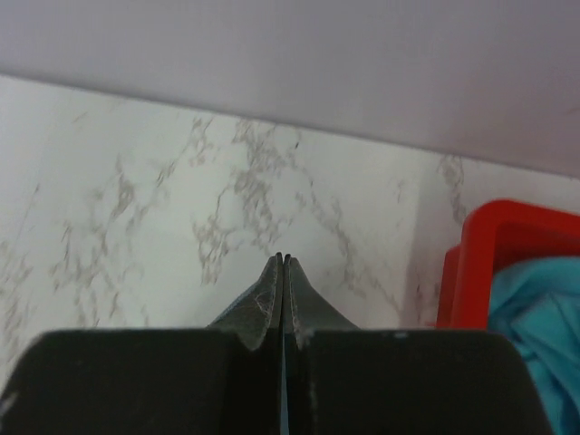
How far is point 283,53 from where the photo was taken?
0.709 ft

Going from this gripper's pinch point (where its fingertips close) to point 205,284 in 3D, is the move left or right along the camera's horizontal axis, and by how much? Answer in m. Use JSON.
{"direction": "left", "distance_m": 0.060}

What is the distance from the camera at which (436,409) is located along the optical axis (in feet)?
0.096

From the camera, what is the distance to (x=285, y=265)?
0.439 feet

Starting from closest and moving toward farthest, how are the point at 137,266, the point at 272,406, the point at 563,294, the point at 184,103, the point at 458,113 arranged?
the point at 272,406 < the point at 563,294 < the point at 458,113 < the point at 137,266 < the point at 184,103

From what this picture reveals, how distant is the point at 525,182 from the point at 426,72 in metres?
0.146

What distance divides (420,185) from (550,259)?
0.335ft

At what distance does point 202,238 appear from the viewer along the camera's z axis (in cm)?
27.0

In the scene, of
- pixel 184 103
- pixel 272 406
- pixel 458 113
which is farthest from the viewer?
pixel 184 103

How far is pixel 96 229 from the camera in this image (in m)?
0.271

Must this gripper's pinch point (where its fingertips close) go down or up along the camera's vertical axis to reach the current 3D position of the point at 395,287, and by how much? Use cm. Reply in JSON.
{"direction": "down", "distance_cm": 3.1}

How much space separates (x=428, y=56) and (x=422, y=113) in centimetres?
5.6

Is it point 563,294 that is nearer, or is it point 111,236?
point 563,294

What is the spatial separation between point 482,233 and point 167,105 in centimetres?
25.5

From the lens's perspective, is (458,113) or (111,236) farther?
(111,236)

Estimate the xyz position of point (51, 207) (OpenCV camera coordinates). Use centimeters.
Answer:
(-18.6, -0.9, 27.5)

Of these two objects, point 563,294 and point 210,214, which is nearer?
point 563,294

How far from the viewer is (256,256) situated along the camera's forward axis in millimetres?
267

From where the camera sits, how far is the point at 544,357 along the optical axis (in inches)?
7.54

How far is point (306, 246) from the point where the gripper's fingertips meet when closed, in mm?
121

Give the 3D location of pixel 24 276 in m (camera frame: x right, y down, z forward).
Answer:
(-0.198, 0.044, 0.262)

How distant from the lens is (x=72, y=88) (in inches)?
11.84

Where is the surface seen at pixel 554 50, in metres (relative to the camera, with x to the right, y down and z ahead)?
(0.132, -0.083, 0.174)

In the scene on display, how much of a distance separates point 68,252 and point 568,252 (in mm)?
339

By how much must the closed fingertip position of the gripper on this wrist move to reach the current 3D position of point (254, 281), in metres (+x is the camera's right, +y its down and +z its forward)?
(-0.023, 0.026, 0.113)

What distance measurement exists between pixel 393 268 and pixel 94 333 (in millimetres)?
252

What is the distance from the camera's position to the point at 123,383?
0.031m
